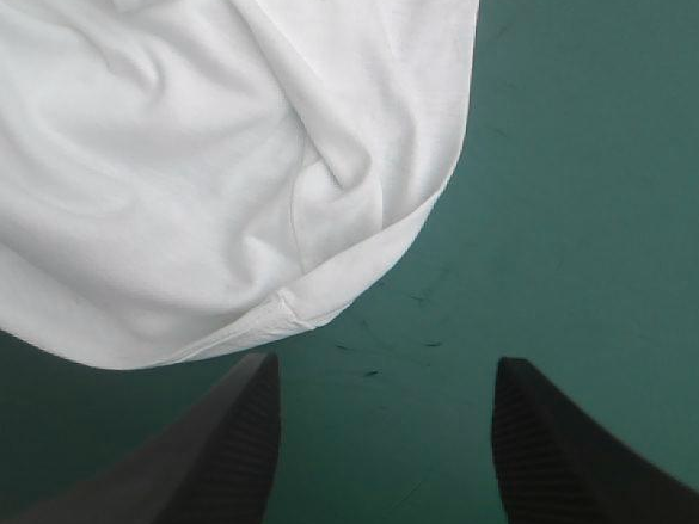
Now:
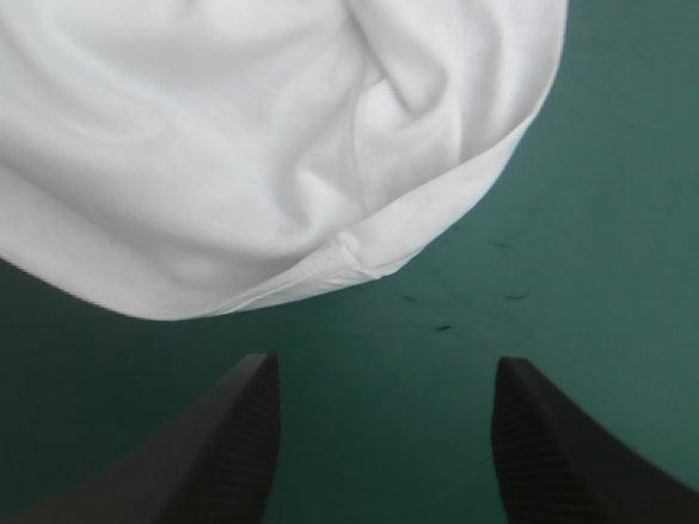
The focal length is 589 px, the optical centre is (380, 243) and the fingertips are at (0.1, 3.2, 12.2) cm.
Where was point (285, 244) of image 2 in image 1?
[232, 300]
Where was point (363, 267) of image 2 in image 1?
[299, 319]
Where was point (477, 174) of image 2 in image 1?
[396, 238]
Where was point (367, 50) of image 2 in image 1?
[305, 137]
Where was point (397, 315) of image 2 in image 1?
[329, 362]
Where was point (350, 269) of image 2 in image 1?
[288, 320]
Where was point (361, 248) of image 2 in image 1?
[297, 303]
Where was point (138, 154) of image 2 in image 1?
[106, 224]
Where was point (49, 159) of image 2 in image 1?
[29, 228]
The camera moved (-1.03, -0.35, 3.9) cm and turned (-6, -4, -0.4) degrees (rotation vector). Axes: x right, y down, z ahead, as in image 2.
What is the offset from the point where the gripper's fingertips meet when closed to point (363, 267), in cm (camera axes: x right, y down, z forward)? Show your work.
In image 1: (299, 319)
Lens distortion: small
Corrected for the turn = (299, 319) rotated by (6, 4, 0.4) degrees = (341, 256)
Disparity in x = 341 - 363 = -22 px
Pixels from centre = 341 - 380 = -39 px
Depth = (focal length * move right - pixels from centre * move ahead) / disparity = (589 * (-1.03) - (-39) * 3.9) / (-22) = (-606.67 - (-152.1)) / (-22) = -454.57 / (-22) = 20.7 cm
Right of the camera = (x - centre x) * depth / focal length = (363 - 380) * 20.7 / 589 = -0.6 cm
Down from the camera = (y - centre y) * depth / focal length = (267 - 243) * 20.7 / 589 = 0.8 cm
From the fingertips = (right, down, depth) - fingertips = (-0.6, 0.8, 20.7) - (0.1, 3.2, 12.2) = (-0.7, -2.4, 8.5) cm
Between the fingers? no
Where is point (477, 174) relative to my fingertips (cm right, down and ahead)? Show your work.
In image 1: (396, 238)
Lens distortion: small
Corrected for the turn = (396, 238) rotated by (6, 4, 0.4) degrees = (438, 176)
Disparity in x = 438 - 477 = -39 px
Pixels from centre = 438 - 380 = 58 px
Depth = (focal length * move right - pixels from centre * move ahead) / disparity = (589 * (-1.03) - 58 * 3.9) / (-39) = (-606.67 - 226.2) / (-39) = -832.87 / (-39) = 21.4 cm
Right of the camera = (x - centre x) * depth / focal length = (477 - 380) * 21.4 / 589 = 3.5 cm
Down from the camera = (y - centre y) * depth / focal length = (174 - 243) * 21.4 / 589 = -2.5 cm
From the fingertips = (right, down, depth) - fingertips = (3.5, -2.5, 21.4) - (0.1, 3.2, 12.2) = (3.4, -5.7, 9.2) cm
Between the fingers? no
